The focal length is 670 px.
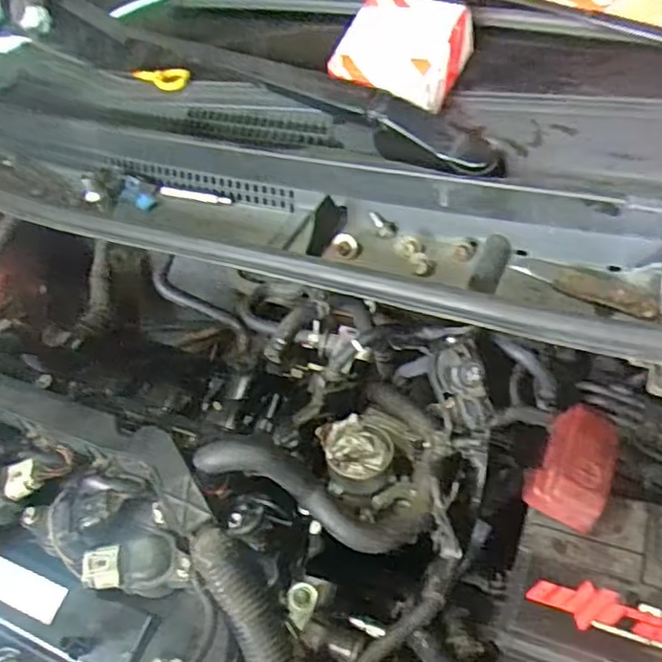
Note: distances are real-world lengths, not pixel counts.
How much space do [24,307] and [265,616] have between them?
24.36 inches

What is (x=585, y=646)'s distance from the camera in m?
0.390

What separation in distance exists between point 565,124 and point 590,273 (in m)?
0.132

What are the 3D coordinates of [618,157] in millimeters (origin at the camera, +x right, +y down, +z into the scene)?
(214, -129, 495)

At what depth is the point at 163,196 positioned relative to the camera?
0.626m

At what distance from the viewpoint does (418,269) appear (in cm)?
49.2

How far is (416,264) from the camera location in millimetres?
493

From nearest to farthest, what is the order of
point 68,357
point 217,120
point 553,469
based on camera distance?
point 553,469 < point 217,120 < point 68,357

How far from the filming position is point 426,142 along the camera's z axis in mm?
526

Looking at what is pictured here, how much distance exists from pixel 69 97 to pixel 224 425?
416mm

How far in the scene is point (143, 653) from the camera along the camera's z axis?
0.479 metres

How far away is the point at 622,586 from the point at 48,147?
685 mm

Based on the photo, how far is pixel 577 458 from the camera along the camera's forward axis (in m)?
0.427

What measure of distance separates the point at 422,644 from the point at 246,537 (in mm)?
212

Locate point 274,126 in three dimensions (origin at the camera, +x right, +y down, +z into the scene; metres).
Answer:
(-0.053, -0.189, 0.618)

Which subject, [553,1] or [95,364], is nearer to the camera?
[553,1]

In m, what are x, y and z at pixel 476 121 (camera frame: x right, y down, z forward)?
(0.119, -0.171, 0.542)

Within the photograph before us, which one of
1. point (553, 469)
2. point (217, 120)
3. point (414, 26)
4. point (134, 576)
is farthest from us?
point (217, 120)

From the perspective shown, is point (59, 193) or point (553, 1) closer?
point (553, 1)

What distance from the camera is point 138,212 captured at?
610mm

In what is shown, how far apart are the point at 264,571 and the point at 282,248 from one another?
0.247 meters

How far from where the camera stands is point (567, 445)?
436 mm
